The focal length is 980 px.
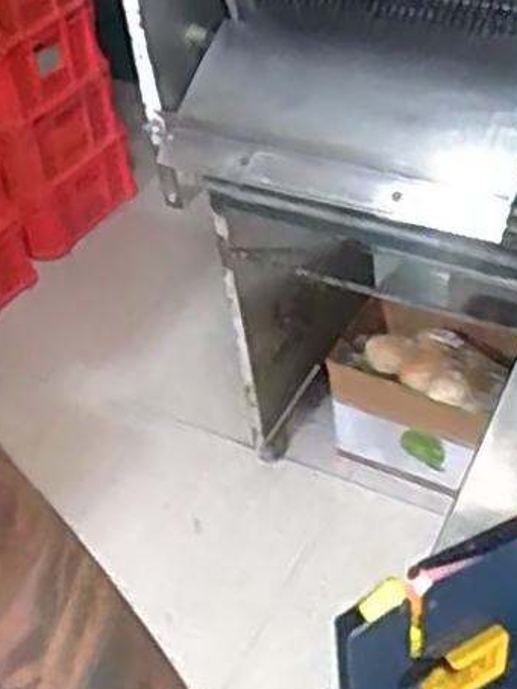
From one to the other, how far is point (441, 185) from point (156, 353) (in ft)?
3.799

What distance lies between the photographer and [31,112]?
2056mm

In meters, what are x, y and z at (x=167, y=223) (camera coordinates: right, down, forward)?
(-0.229, -0.308, 2.484)

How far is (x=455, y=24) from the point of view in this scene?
3.762ft

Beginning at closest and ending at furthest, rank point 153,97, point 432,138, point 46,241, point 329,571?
point 432,138
point 153,97
point 329,571
point 46,241

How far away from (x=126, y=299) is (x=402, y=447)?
0.888 m

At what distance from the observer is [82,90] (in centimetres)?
214.0

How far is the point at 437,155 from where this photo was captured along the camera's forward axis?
3.541ft

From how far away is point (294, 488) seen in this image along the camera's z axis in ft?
5.586

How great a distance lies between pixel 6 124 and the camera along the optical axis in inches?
80.73

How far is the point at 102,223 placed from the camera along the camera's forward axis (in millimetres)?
2445

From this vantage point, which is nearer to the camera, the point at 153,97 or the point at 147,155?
the point at 153,97

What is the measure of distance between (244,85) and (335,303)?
0.643m

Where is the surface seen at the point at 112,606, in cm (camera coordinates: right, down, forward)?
(-5.8, 10.3, 42.2)

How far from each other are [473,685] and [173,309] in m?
1.650

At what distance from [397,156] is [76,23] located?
118.7 cm

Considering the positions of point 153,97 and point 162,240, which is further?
point 162,240

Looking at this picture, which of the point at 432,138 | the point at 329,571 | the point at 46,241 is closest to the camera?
the point at 432,138

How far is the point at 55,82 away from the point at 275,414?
83.7 cm

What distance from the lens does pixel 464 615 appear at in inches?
25.25

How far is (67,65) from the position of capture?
2060 millimetres

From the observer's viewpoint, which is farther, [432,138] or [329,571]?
[329,571]

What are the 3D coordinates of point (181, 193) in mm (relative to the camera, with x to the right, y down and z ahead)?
(-103, -203, 1311)
